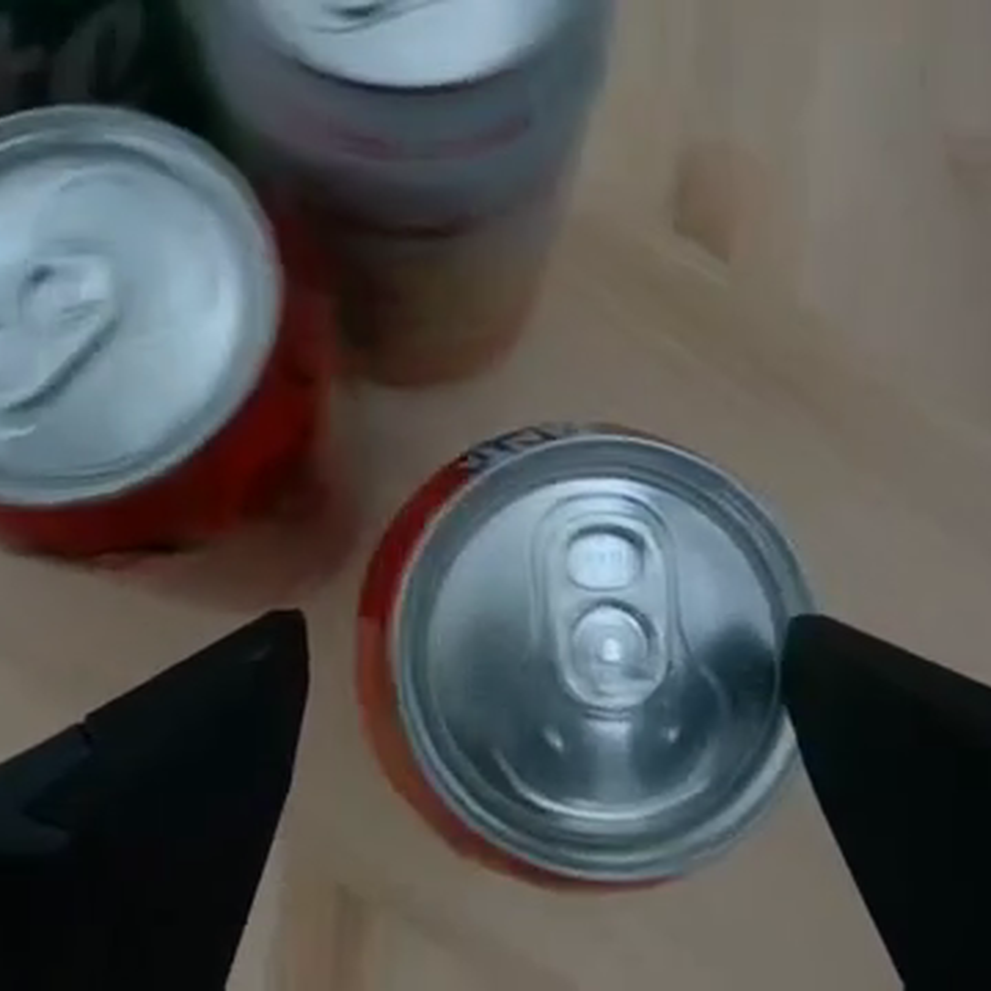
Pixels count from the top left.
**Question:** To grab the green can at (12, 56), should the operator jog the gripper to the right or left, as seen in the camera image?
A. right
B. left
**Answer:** B. left

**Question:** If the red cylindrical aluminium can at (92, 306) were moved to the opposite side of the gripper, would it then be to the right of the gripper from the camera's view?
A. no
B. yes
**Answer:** B. yes

